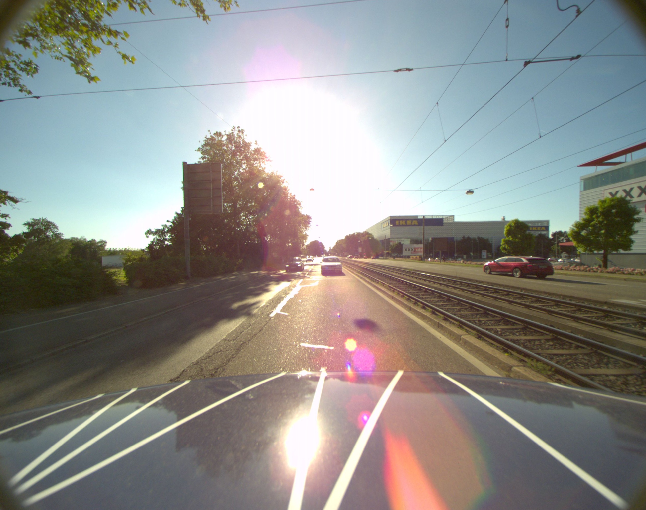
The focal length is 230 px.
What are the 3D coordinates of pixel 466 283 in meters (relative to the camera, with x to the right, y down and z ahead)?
(8.66, 1.54, 13.81)

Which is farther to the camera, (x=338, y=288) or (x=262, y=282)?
(x=262, y=282)

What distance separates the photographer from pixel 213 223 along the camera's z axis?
24833mm

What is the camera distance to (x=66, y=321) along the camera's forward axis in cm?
612

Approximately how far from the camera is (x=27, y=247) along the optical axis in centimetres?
1073

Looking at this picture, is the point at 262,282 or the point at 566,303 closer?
the point at 566,303

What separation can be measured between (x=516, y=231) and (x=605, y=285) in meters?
23.4

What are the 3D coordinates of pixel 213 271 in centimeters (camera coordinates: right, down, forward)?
(-889, 113, 1821)

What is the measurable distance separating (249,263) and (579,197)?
9017 cm

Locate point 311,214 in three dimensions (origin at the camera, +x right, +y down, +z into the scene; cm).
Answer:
(-379, -1226, 6522)

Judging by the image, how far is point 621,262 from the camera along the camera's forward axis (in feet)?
180

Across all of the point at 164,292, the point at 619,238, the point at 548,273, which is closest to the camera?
the point at 164,292

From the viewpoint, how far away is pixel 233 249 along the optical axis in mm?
30140

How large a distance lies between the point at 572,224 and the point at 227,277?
32824 millimetres

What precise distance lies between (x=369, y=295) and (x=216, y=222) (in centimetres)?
2204

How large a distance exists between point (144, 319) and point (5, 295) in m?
4.33

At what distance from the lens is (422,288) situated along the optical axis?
1114 cm

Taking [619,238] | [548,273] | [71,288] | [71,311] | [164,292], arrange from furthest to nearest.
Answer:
[619,238], [548,273], [164,292], [71,288], [71,311]

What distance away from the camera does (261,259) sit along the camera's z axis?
37.1 meters

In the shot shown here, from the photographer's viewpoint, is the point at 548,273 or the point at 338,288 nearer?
the point at 338,288

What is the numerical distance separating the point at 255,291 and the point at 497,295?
36.5 ft

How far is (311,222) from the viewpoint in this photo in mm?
63534

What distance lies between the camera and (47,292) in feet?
23.8
